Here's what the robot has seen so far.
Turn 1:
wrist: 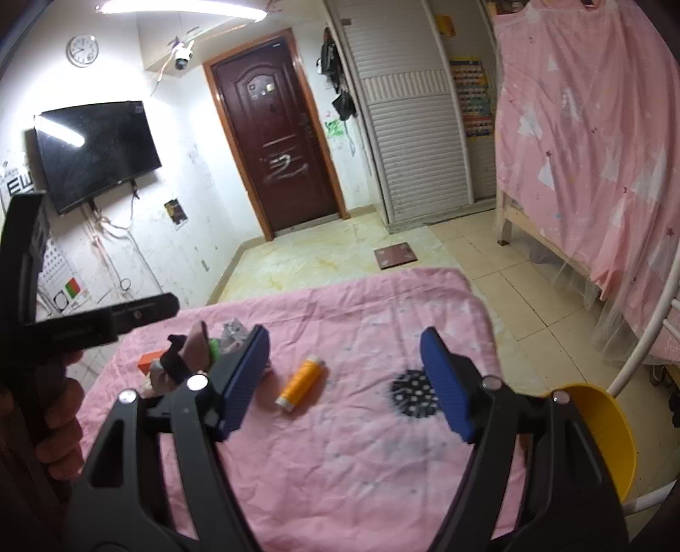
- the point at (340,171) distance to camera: 2.41 meters
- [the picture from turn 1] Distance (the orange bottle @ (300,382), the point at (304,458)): 0.07 meters
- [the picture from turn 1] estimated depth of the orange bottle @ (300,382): 0.21 meters
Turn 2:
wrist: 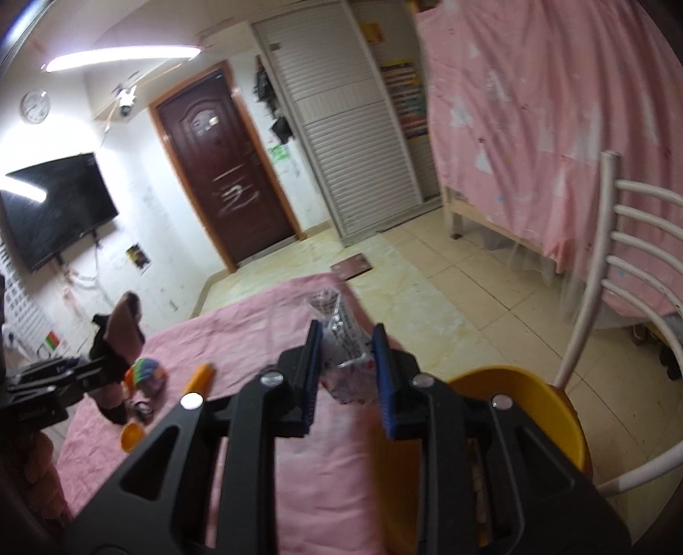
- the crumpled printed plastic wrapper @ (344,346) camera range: 0.11 meters
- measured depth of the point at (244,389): 0.07 meters
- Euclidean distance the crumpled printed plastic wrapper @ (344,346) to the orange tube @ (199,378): 0.23 meters
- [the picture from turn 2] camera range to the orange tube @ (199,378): 0.24 meters
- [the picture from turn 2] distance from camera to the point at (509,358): 0.86 meters
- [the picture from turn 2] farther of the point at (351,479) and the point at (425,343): the point at (425,343)
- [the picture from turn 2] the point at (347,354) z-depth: 0.11 meters
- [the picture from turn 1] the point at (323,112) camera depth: 2.09 meters
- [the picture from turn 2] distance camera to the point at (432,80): 1.18 meters
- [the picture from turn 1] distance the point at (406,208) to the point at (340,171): 0.80 meters
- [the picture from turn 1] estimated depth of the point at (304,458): 0.16 meters
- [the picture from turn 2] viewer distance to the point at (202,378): 0.24 meters
